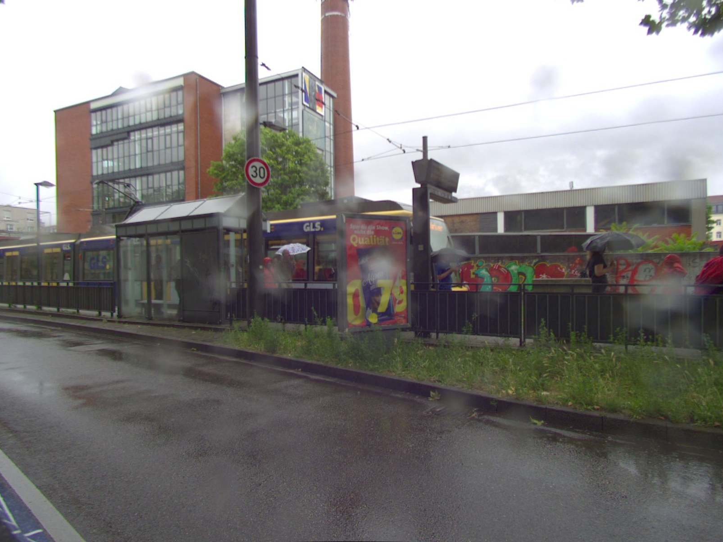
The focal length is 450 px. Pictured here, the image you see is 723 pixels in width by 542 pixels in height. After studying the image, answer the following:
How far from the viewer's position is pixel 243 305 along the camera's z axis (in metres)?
10.1

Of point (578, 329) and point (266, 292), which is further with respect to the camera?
point (266, 292)

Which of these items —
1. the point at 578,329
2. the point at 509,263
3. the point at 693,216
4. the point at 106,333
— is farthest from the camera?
the point at 693,216

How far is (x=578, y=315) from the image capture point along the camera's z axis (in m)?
6.83

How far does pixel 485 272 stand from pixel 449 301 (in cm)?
970

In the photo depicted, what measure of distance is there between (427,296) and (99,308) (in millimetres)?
10259

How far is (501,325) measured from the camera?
7.38m

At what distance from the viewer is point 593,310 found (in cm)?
678

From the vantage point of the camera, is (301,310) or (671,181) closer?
(301,310)

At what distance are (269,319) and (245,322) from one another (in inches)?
50.2

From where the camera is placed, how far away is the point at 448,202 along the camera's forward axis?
9.46 m

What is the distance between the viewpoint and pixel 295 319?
9.36 m

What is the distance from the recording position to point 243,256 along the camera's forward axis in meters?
11.1

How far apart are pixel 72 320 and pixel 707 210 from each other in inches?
973

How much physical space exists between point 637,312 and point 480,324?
2228 millimetres

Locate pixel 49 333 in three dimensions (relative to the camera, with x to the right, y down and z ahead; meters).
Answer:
(-8.71, 1.68, 12.45)

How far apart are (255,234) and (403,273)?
712 cm

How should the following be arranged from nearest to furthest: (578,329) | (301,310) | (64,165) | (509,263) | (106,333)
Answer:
(578,329) → (301,310) → (106,333) → (509,263) → (64,165)

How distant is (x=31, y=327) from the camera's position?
13.8 meters

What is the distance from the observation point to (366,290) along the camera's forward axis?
24.0 feet

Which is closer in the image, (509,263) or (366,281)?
(366,281)

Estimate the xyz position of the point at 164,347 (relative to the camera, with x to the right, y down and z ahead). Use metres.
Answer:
(-4.18, 1.57, 9.49)

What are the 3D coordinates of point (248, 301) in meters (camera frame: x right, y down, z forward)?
(-2.50, 0.64, 9.97)
